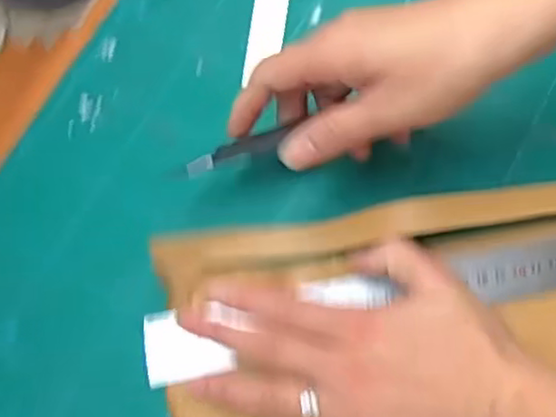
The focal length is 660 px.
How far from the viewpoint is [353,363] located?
1.068 feet

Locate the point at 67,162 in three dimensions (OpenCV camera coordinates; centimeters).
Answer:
(-12.0, -2.7, 39.2)

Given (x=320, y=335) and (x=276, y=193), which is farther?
(x=276, y=193)

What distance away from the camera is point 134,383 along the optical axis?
36.3 centimetres

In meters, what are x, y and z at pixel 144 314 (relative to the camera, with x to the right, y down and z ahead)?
(-0.071, 0.057, 0.372)

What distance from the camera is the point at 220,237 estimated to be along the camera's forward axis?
0.36m

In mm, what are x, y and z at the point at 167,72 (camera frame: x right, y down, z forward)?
(-66, -82, 403)

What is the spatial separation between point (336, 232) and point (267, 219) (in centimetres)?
4.3

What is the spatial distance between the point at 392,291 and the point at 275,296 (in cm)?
6.1

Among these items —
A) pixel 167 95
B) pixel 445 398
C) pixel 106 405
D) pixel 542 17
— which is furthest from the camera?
pixel 167 95

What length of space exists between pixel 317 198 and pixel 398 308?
0.08m

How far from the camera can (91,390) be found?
14.28 inches

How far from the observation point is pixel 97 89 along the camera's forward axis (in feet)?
1.32

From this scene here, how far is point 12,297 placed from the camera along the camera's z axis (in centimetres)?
37.9

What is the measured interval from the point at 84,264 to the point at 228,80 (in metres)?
0.13

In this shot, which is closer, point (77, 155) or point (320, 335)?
point (320, 335)

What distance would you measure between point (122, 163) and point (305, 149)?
126mm

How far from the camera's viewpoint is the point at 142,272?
14.88 inches

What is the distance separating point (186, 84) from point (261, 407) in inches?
7.48

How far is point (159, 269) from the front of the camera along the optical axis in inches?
14.28

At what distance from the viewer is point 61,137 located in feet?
1.29

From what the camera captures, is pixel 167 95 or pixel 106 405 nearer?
pixel 106 405

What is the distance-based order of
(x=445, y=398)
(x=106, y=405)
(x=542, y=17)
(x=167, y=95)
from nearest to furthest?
(x=542, y=17) → (x=445, y=398) → (x=106, y=405) → (x=167, y=95)
